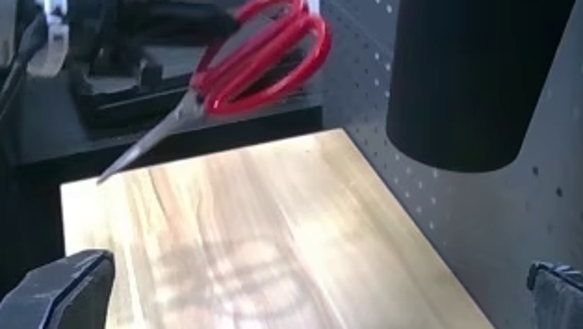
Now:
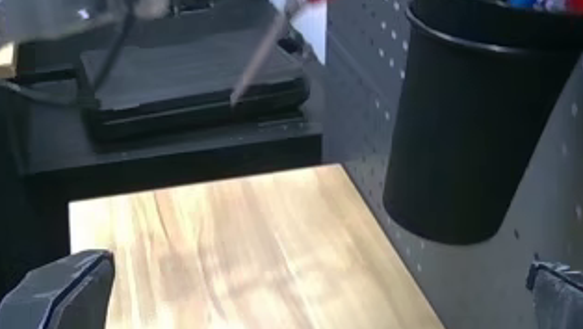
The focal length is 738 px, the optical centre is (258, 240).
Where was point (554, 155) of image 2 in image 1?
[572, 75]
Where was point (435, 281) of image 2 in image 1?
[449, 237]
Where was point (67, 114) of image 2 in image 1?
[60, 101]
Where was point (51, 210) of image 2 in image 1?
[44, 198]
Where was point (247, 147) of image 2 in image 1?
[246, 124]
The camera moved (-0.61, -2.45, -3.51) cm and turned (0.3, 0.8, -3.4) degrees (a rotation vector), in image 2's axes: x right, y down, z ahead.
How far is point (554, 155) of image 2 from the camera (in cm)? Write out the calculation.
Match in image 1: (572, 75)
Lens distortion: small
Without the rotation = (572, 75) rotated by (-0.3, -0.8, 3.4) degrees = (569, 98)
Parallax in y = 98 − 155 = -57 px
Pixels from centre = 98 − 240 = -142 px
Depth = (focal length × move down − pixels from centre × move ahead) / parallax = (738 × (-2.45) − (-142) × (-3.51)) / (-57) = (-1808.1 − 498.42) / (-57) = -2306.52 / (-57) = 40.5 cm
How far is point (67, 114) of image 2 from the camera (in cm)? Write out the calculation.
Match in image 1: (60, 101)
Lens distortion: small
Without the rotation = (60, 101) rotated by (-0.3, -0.8, 3.4) degrees = (58, 93)
Parallax in y = 93 − 114 = -21 px
Pixels from centre = 93 − 240 = -147 px
Depth = (focal length × move down − pixels from centre × move ahead) / parallax = (738 × (-2.45) − (-147) × (-3.51)) / (-21) = (-1808.1 − 515.97) / (-21) = -2324.07 / (-21) = 110.7 cm
